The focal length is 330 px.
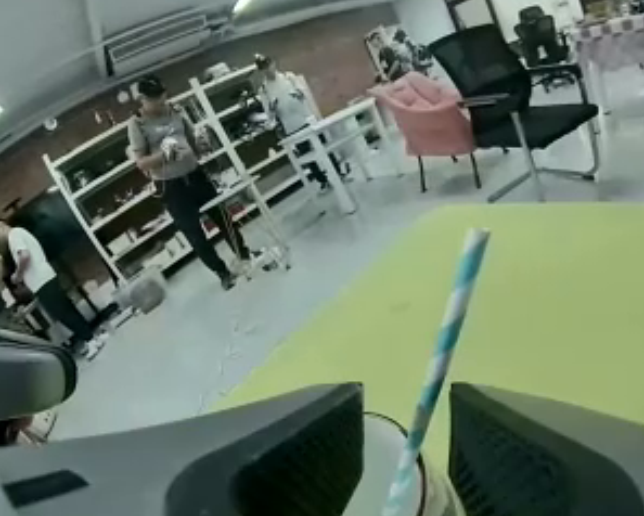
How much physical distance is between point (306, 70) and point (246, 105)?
1.133 meters

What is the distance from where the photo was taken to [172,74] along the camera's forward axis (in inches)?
158.73

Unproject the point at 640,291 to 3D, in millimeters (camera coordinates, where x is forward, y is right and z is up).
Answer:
(187, 253, -35)

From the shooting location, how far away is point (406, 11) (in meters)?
4.391

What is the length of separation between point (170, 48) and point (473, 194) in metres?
4.169

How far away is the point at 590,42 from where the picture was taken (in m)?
1.360

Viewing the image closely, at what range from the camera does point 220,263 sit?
9.188ft

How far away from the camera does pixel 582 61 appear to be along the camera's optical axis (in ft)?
4.894

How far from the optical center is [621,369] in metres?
0.161

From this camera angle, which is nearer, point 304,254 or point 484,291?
point 484,291

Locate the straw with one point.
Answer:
[447, 328]

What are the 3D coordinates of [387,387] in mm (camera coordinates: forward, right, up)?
(279, 54, -115)

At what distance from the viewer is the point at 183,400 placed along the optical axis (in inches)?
68.43

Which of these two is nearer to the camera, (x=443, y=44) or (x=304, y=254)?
(x=443, y=44)

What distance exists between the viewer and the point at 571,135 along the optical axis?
189.2 centimetres

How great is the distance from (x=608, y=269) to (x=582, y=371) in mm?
110

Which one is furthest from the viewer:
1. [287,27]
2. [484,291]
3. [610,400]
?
[287,27]

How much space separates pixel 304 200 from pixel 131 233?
2.124m
